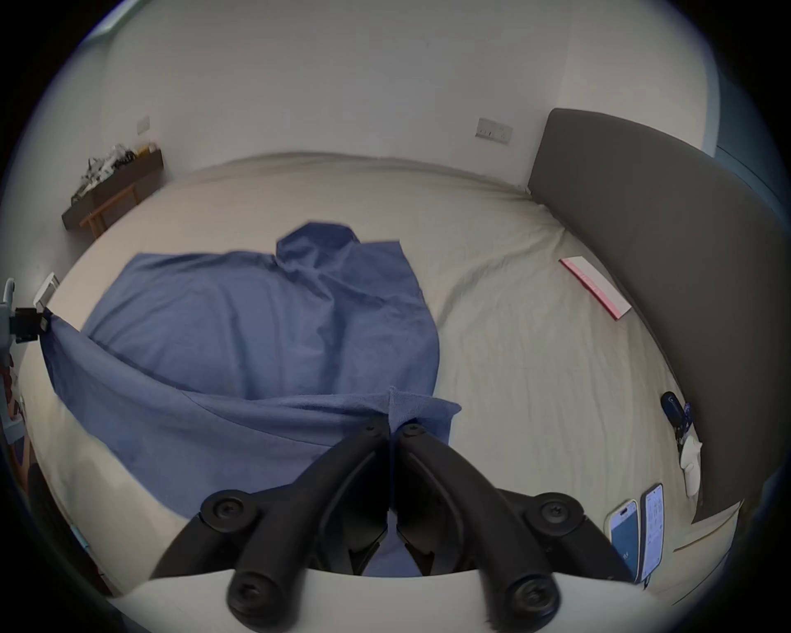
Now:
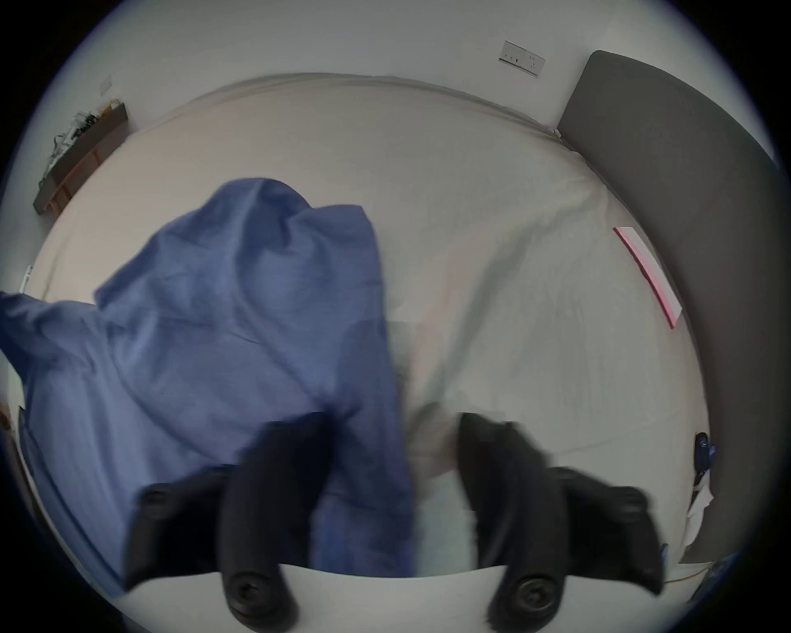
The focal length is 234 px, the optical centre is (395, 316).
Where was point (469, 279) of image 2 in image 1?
[446, 293]
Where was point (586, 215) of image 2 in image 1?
[531, 255]
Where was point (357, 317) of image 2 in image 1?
[398, 306]
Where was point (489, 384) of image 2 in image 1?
[458, 332]
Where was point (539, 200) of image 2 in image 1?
[493, 251]
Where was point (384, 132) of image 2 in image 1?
[396, 216]
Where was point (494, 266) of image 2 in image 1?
[460, 287]
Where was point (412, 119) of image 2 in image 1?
[412, 203]
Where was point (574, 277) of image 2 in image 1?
[511, 291]
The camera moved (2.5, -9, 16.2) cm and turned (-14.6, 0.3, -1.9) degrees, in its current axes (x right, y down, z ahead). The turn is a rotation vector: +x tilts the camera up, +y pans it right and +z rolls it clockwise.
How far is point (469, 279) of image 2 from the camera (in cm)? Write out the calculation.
In image 1: (446, 293)
Lens distortion: small
With the camera's turn undone = (446, 293) rotated by (14.6, -0.3, 1.9) degrees = (450, 232)
Shift in y = 232 − 279 = -47 px
Pixels from centre = 232 − 316 = -84 px
Depth = (focal length × move down − pixels from centre × move ahead) ÷ shift = (234 × (-9) − (-84) × 16.2) ÷ (-47) = (-2106 − (-1360.8)) ÷ (-47) = -745.2 ÷ (-47) = 15.9 cm
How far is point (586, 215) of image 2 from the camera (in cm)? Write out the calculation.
In image 1: (531, 255)
Lens distortion: too large to triangulate
Depth by eye ≈ 25.7 cm
